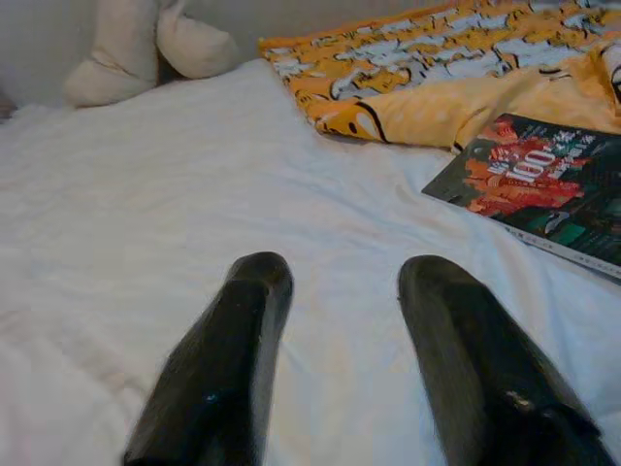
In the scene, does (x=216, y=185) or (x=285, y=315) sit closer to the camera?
(x=285, y=315)

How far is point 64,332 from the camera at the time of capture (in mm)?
312

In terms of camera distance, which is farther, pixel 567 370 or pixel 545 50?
pixel 545 50

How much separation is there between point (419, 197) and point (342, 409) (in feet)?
0.72

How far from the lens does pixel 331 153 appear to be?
49.9cm

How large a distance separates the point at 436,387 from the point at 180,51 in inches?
43.62

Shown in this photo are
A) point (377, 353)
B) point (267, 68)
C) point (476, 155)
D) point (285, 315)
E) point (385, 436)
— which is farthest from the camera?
point (267, 68)

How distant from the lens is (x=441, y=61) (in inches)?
28.50

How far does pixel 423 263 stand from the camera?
97 millimetres

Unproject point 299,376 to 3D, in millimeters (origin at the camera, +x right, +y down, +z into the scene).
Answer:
(-10, 89, 246)

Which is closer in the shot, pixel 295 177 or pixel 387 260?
pixel 387 260

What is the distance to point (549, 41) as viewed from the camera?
27.79 inches

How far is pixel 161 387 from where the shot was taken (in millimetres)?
61

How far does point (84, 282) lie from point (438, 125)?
0.40 metres

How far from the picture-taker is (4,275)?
400 millimetres

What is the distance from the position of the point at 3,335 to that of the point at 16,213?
28.3 centimetres

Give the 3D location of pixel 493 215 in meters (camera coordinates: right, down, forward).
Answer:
(0.148, -0.015, 0.328)

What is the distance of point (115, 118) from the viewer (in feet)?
2.78

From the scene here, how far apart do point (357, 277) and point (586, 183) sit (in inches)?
7.93

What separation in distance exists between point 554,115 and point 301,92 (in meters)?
0.44

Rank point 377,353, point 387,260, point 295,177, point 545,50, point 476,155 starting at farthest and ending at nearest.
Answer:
point 545,50 → point 295,177 → point 476,155 → point 387,260 → point 377,353

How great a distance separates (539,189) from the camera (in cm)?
33.1

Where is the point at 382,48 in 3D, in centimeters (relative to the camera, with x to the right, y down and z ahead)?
(15.4, -42.2, 90.1)
